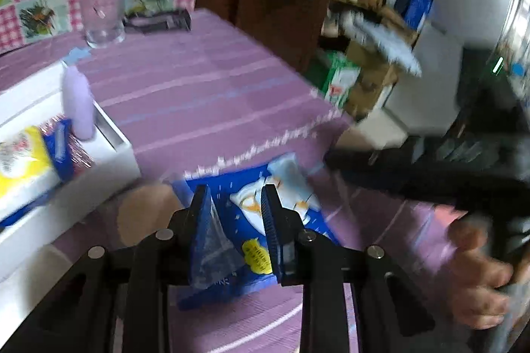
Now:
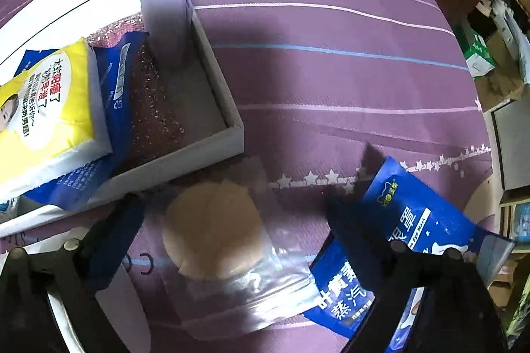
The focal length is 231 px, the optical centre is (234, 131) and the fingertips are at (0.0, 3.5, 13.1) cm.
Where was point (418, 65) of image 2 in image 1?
[250, 91]
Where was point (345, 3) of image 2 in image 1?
[190, 77]
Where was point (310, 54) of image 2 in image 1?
[169, 113]
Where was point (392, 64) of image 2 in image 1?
[228, 98]
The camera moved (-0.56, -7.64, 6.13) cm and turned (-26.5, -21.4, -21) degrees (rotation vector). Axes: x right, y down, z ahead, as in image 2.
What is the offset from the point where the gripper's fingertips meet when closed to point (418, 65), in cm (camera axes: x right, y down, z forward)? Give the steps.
In image 1: (250, 91)
Lens distortion: too large to triangulate
Estimated depth ≈ 13.8 cm
Right of the camera ≈ 15.0 cm
Down from the camera ≈ -5.4 cm
Offset = (right, down, depth) - fingertips = (15.0, -5.4, 13.8) - (0.0, 3.5, 13.1) = (15.0, -8.9, 0.7) cm
Would the fingertips close on that exact spot? no
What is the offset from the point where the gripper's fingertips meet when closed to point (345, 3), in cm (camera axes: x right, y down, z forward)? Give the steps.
In image 1: (190, 77)
Lens distortion: too large to triangulate
Estimated depth ≈ 15.5 cm
Right of the camera ≈ 9.2 cm
Down from the camera ≈ -10.7 cm
Offset = (right, down, depth) - fingertips = (9.2, -10.7, 15.5) - (0.0, 3.5, 13.1) = (9.2, -14.2, 2.4) cm
Would the fingertips close on that exact spot? no
